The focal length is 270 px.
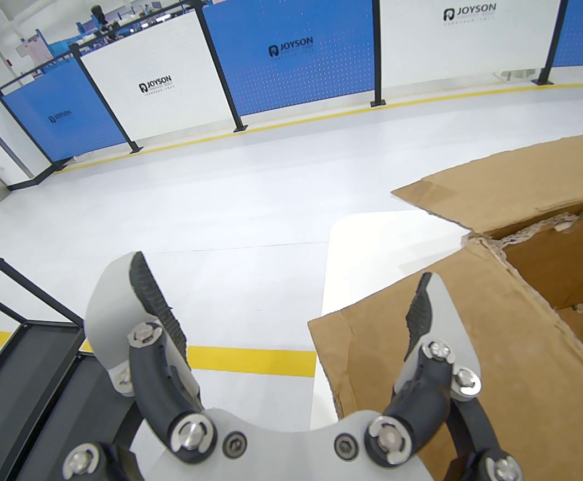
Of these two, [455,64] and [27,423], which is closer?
[27,423]

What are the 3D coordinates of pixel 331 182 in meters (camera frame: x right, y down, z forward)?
(0.261, -0.376, 1.774)

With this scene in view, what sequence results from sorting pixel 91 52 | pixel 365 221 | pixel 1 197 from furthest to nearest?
pixel 1 197 > pixel 91 52 > pixel 365 221

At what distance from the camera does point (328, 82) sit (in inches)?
100.02

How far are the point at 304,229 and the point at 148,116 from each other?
2512 millimetres

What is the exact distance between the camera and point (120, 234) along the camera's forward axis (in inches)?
73.10

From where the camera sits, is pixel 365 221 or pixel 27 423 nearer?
pixel 365 221

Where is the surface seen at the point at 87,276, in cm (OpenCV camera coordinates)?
(-128.0, 21.8, 158.3)

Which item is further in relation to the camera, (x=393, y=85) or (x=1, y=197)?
(x=1, y=197)

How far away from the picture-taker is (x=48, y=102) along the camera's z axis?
290.3cm

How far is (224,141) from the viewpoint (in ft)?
8.96

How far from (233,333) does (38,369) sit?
0.65m

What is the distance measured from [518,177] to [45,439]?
1.43 meters

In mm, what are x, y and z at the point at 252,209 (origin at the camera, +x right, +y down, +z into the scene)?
(-253, -196, 1733)

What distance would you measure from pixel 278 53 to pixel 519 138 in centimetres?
201.4

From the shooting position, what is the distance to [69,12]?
16.463 ft

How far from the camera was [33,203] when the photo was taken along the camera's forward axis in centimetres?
273.5

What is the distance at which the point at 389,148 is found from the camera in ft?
6.42

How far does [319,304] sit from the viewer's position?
112.8 centimetres

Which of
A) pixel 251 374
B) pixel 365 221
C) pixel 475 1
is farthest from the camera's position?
pixel 475 1

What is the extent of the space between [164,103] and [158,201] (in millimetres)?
1345

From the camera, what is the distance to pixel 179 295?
131.6cm

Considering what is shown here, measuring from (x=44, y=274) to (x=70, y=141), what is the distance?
236.7 cm
